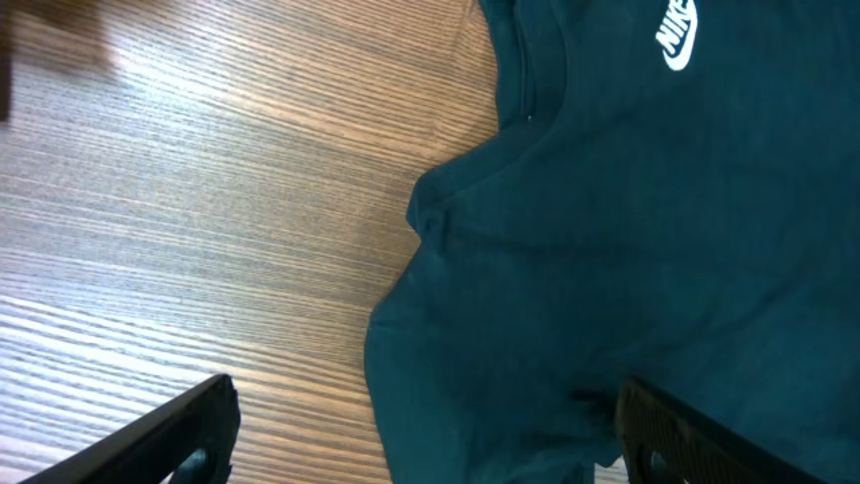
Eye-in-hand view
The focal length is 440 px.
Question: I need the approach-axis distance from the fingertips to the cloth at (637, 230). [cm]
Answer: The cloth at (637, 230): 16.6 centimetres.

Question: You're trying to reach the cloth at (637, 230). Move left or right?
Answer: right

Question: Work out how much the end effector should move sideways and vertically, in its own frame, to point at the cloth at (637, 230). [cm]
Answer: It's 12.4 centimetres to the right and 3.6 centimetres down.

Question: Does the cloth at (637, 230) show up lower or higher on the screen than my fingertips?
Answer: The cloth at (637, 230) is higher in the image.

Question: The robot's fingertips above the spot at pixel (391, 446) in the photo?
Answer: Yes.

